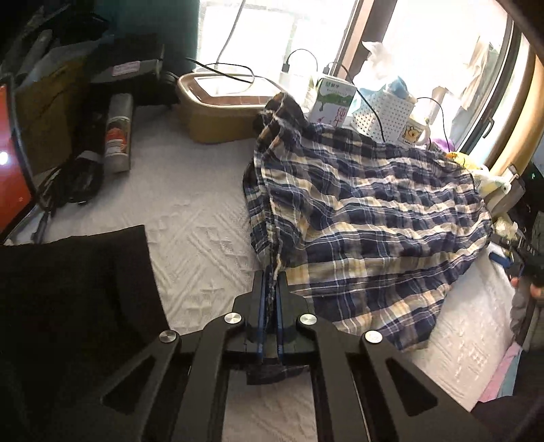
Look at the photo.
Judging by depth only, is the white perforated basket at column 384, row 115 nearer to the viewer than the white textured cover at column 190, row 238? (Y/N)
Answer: N
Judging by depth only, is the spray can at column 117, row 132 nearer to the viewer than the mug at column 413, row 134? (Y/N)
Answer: Y
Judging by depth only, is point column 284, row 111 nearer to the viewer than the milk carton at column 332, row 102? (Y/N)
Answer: Y
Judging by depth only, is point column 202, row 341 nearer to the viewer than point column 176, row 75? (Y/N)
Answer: Y
